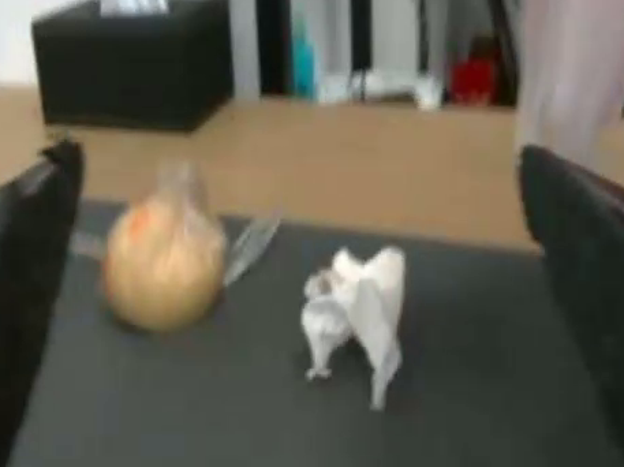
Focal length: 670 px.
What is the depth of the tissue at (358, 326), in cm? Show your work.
Physical span ≈ 5.5 cm
Edges: (300, 324), (397, 328)
Span in the image = sqrt((397 - 300)^2 + (328 - 324)^2) = 97 px
Distance from the camera = focal length * physical span / span in the image = 670 * 5.5 / 97 = 38.0 cm
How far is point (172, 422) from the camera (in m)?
0.364
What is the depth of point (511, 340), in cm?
39.3
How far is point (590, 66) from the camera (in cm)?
18.7
